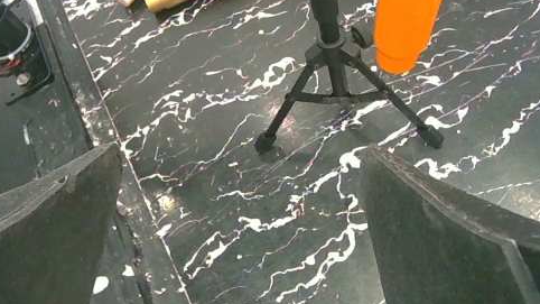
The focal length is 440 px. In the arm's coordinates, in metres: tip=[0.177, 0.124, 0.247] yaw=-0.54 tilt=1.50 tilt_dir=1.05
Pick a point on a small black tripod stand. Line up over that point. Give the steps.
Small black tripod stand: pixel (332, 64)
Spot straight below the gripper: (324, 301)
Error right in the picture ≈ 0.033 m
Error up in the picture ≈ 0.157 m
Picture right, in the arm's axes = (cos(yaw), sin(yaw)) = (cos(-0.54), sin(-0.54)) = (0.858, -0.514)
Picture up, in the arm's axes = (-sin(yaw), cos(yaw)) = (0.514, 0.858)
Move = error right * picture right + error up * picture up = 0.033 * (0.858, -0.514) + 0.157 * (0.514, 0.858) = (0.109, 0.118) m
Target = tip + move = (0.177, 0.124) + (0.109, 0.118) = (0.286, 0.242) m
Distance to move = sqrt(0.109^2 + 0.118^2) = 0.161 m
Lined up to begin with (within 0.02 m)? 0.161 >= 0.02, so no
